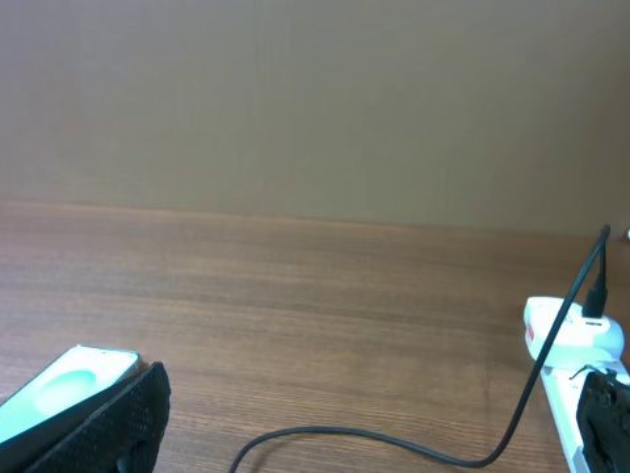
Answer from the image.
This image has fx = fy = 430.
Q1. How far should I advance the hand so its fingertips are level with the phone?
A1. ~19.3cm.

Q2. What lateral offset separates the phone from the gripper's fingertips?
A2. Left 23.4cm.

